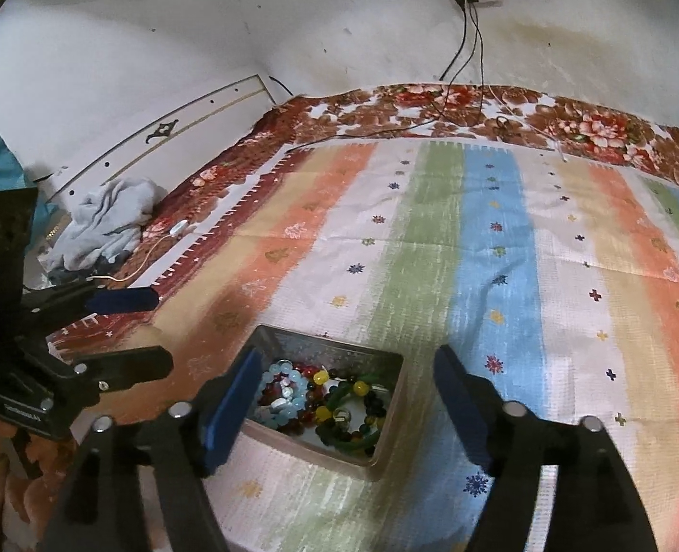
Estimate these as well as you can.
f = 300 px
Input: closest to cam between the spot at pixel [234, 187] and the spot at pixel [181, 324]?
Output: The spot at pixel [181, 324].
Input: closest to cam between the spot at pixel [365, 454] and the spot at pixel [462, 68]?
Output: The spot at pixel [365, 454].
Input: closest to cam between the spot at pixel [366, 464] and the spot at pixel [265, 500]?
Output: The spot at pixel [366, 464].
Input: what depth is the spot at pixel [418, 130] at
Output: 73.9 centimetres.
Input: Give an estimate of the distance between the spot at pixel [418, 130] and the spot at pixel [366, 464].
Output: 81.2 centimetres.
Input: how far the spot at pixel [365, 454] from the spot at pixel [234, 187]
Output: 69.2 centimetres.
